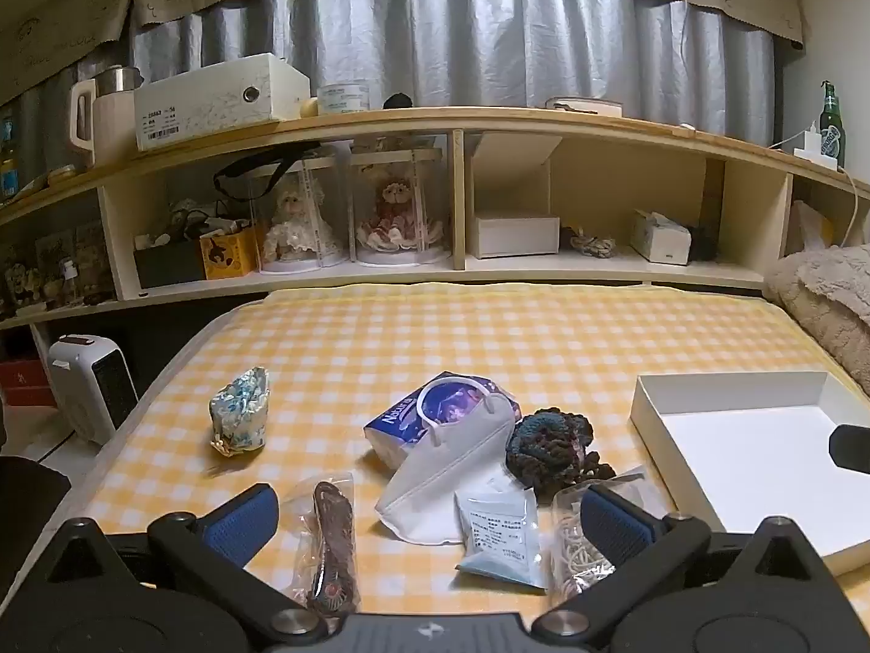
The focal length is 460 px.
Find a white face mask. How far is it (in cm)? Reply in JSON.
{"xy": [462, 455], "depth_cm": 38.6}
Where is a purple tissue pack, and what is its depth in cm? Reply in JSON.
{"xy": [394, 430], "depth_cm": 39.5}
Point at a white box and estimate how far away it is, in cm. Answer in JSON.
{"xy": [254, 89], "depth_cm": 58.0}
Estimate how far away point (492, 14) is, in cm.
79.0
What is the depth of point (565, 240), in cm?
92.0
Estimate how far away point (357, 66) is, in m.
0.865
